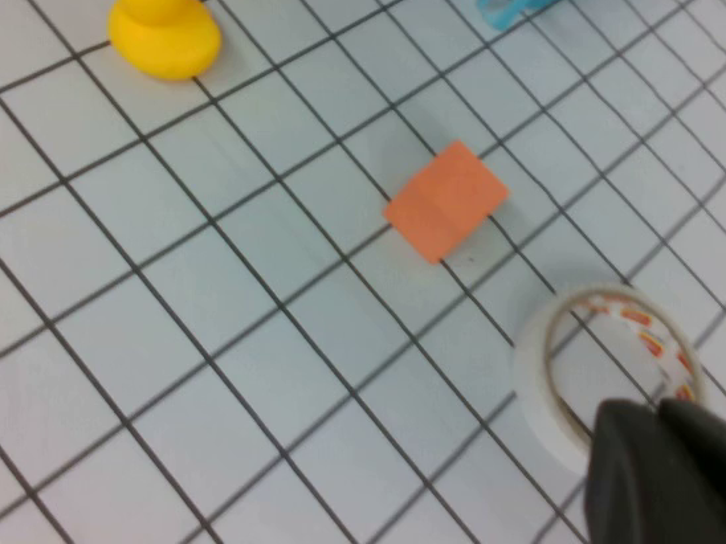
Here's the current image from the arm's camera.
Input: In this frame rotated by 180 degrees, is the orange cube at 441,205 to the left or right of the tape roll?
Output: Right.
Input: Dragging the tape roll to the left in the image: away from the centre or toward the centre?
Output: Toward the centre.
Input: A horizontal line sweeps down the photo from the top edge. Which of the tape roll or the orange cube at 441,205 does it touch first?
Output: The orange cube.
Input: Reading the image from its top edge downward, does the orange cube at 441,205 come before the tape roll?
Output: Yes.
